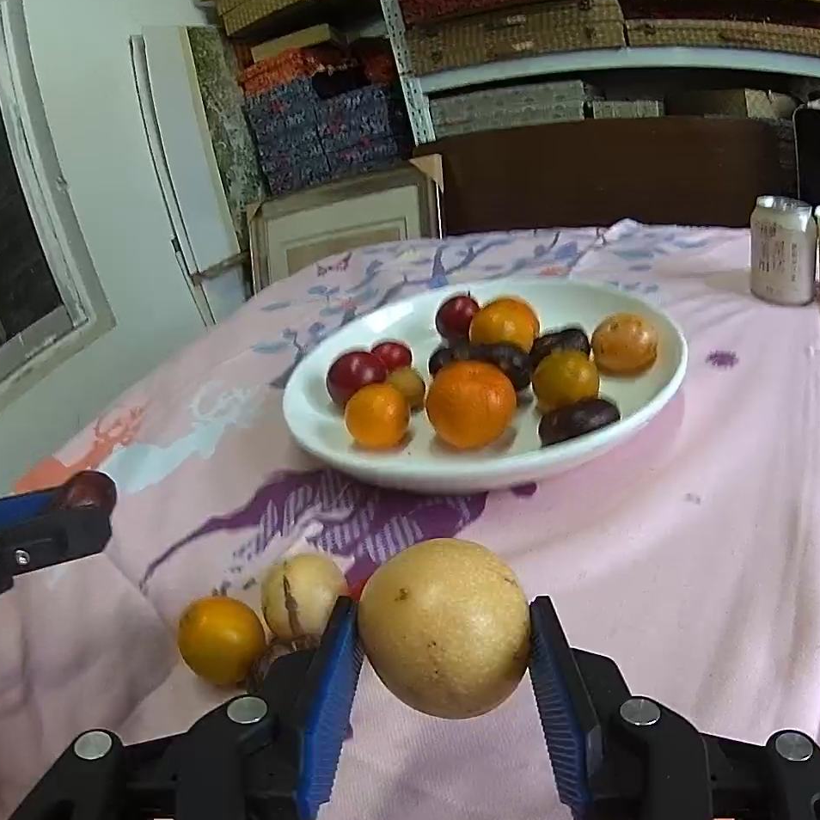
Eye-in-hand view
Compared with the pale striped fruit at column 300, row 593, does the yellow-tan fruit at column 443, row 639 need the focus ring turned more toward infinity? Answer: No.
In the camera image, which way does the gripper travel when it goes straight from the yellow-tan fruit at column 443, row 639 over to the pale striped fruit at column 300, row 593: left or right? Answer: Left.
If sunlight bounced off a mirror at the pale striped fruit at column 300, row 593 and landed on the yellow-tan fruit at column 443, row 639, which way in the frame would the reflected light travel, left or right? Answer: Right.
